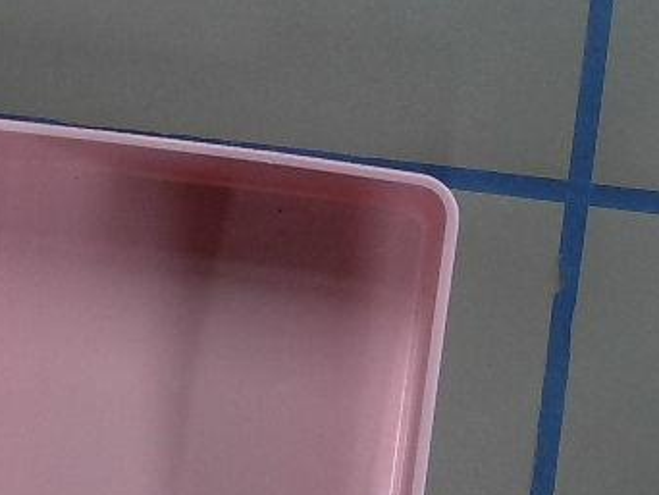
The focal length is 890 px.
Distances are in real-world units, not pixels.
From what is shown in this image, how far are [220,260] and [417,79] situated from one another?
0.403ft

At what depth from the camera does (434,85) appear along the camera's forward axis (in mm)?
403

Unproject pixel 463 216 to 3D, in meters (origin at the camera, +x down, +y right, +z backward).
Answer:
(-0.014, 0.061, -0.403)

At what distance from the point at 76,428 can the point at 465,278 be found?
0.192m

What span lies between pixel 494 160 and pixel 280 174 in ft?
0.353

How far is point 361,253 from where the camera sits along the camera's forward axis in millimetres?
406

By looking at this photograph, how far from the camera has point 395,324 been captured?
1.329ft

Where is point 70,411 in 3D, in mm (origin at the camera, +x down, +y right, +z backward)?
(75, -120, -420)

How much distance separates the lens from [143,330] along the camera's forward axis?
41.6 centimetres

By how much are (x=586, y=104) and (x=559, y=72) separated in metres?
0.019

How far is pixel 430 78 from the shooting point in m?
0.403

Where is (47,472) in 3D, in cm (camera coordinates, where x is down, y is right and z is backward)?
(10.4, -13.0, -42.2)

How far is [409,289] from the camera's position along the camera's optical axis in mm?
404

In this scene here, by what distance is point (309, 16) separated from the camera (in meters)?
0.408

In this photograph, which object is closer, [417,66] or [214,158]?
[214,158]

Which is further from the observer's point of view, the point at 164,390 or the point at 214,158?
the point at 164,390

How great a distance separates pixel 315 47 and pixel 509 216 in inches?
4.66

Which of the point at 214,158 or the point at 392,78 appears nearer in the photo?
the point at 214,158

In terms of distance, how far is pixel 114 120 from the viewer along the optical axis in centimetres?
42.0

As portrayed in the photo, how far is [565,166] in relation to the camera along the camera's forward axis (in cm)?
39.8

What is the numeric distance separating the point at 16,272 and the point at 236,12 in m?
0.160
